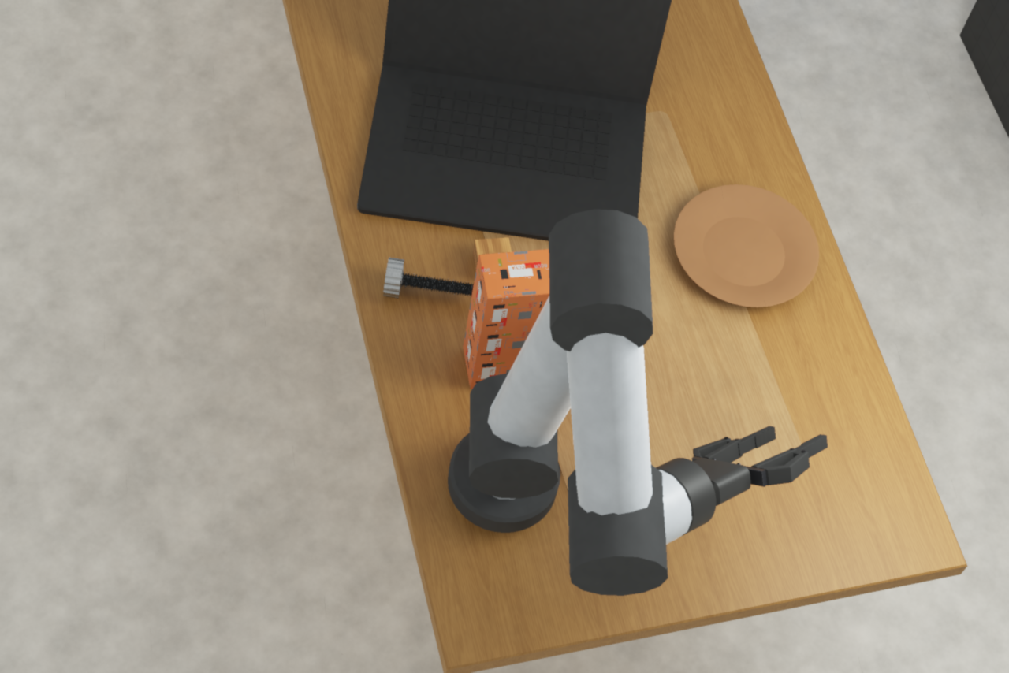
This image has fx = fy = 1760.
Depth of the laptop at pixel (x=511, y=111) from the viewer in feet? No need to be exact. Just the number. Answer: 8
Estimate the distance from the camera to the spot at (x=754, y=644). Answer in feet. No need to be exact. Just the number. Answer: 9
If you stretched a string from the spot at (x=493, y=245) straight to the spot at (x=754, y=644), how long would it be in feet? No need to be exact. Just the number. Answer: 3
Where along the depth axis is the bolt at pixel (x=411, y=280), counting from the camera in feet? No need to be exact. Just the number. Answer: 7
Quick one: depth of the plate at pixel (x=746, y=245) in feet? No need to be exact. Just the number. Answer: 7
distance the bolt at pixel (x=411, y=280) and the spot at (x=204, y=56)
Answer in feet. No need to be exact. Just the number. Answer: 4
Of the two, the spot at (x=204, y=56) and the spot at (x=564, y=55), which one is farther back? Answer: spot at (x=204, y=56)
